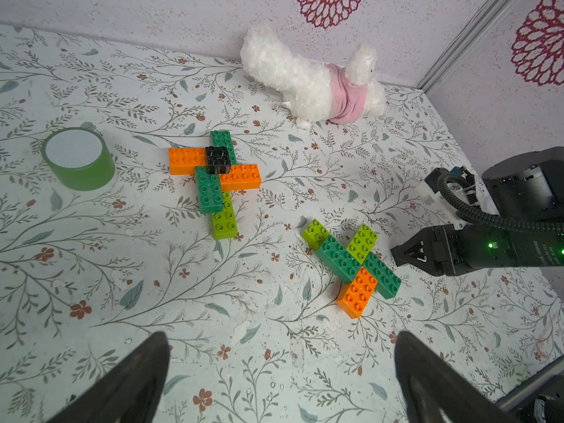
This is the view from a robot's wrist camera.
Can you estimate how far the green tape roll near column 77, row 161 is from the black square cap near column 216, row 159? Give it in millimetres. approximately 155 millimetres
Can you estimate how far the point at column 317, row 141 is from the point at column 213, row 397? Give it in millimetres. approximately 435 millimetres
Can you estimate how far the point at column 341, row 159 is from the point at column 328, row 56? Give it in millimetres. approximately 308 millimetres
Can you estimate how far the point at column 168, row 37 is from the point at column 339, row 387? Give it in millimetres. approximately 661 millimetres
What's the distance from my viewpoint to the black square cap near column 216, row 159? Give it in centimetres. approximately 33.6 centimetres
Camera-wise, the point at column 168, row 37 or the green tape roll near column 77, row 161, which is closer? the green tape roll near column 77, row 161
